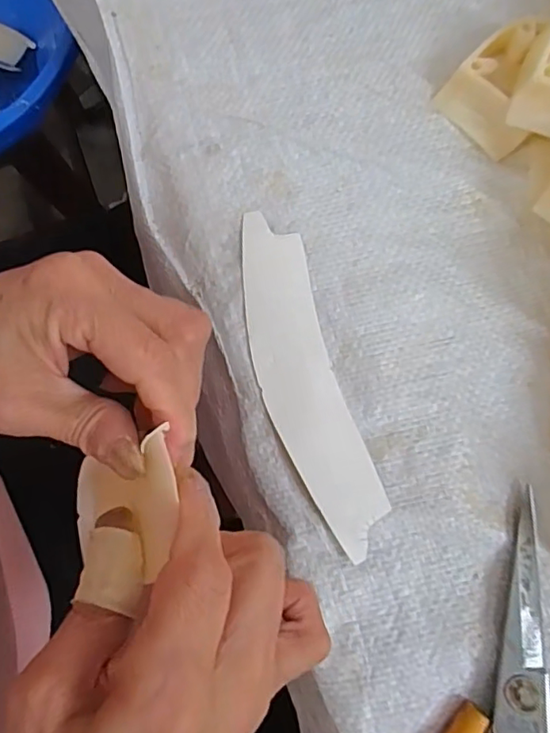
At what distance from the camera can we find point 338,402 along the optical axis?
10.02 inches

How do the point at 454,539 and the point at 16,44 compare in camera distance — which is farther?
the point at 16,44

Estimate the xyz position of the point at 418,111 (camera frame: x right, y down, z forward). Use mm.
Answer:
(69, -130, 274)

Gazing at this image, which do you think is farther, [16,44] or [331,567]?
[16,44]

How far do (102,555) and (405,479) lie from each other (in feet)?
0.438

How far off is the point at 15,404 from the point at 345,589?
0.157 m

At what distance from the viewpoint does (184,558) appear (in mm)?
156

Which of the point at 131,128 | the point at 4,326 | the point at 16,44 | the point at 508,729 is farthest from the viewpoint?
the point at 16,44

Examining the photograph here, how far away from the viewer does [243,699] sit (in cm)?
17.0

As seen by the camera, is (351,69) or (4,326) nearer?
(4,326)

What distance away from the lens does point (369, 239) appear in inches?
10.41

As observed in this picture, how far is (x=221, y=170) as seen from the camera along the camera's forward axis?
0.854ft

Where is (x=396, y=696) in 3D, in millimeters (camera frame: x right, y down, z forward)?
(45, 130, 244)

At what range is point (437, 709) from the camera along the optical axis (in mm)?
244

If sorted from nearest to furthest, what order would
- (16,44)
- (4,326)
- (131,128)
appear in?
1. (4,326)
2. (131,128)
3. (16,44)

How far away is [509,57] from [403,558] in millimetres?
243

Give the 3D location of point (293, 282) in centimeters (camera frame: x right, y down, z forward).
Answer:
(0.6, -4.2, 25.7)

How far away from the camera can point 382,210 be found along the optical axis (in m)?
0.268

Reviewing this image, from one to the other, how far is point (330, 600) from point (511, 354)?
0.445 ft

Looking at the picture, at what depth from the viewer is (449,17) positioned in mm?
285

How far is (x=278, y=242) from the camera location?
258 millimetres

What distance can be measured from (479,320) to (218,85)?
0.170 meters

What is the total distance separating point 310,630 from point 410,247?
0.556 ft
